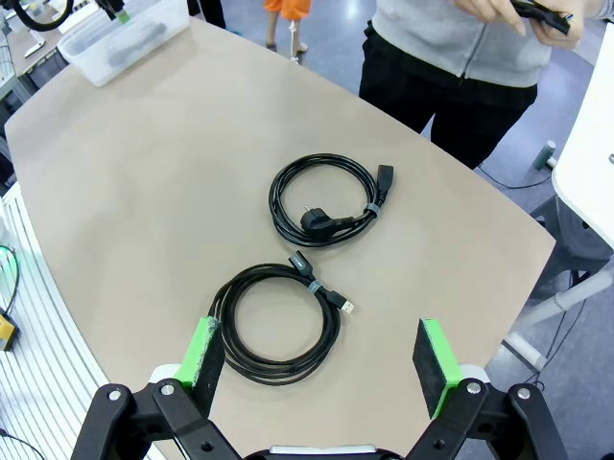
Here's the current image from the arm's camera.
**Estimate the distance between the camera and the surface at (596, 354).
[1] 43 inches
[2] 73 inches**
1

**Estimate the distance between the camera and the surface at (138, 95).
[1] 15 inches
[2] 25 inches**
2

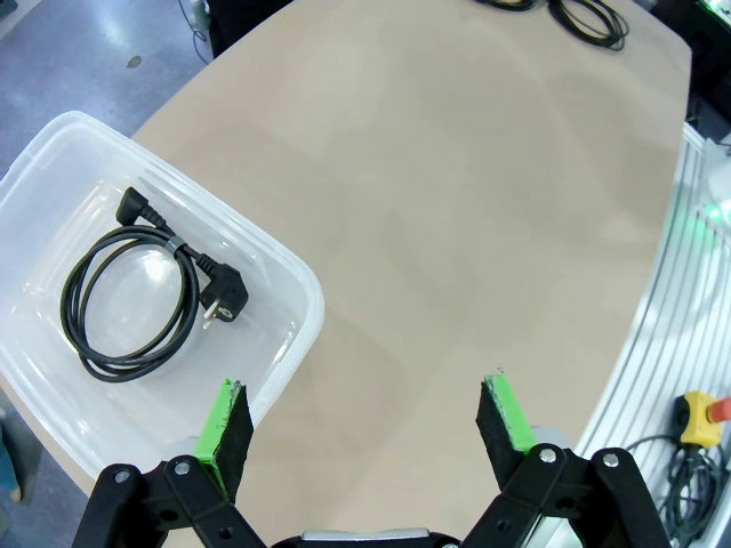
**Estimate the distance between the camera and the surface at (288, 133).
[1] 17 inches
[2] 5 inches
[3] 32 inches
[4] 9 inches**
1

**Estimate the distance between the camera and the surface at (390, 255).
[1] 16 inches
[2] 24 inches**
1

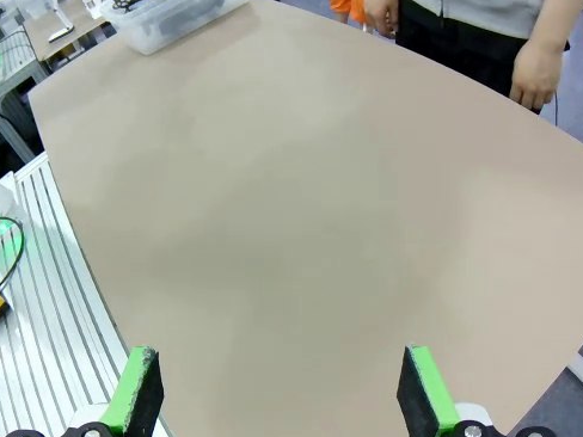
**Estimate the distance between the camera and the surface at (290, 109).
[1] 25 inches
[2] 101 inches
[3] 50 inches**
1

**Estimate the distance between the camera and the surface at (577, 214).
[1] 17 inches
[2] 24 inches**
1

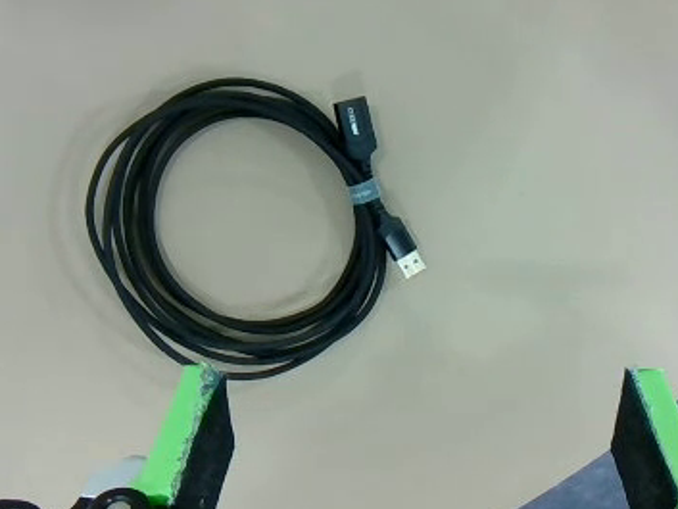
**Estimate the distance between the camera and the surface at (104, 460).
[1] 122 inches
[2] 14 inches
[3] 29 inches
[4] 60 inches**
2

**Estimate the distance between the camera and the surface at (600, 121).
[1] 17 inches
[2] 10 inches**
1

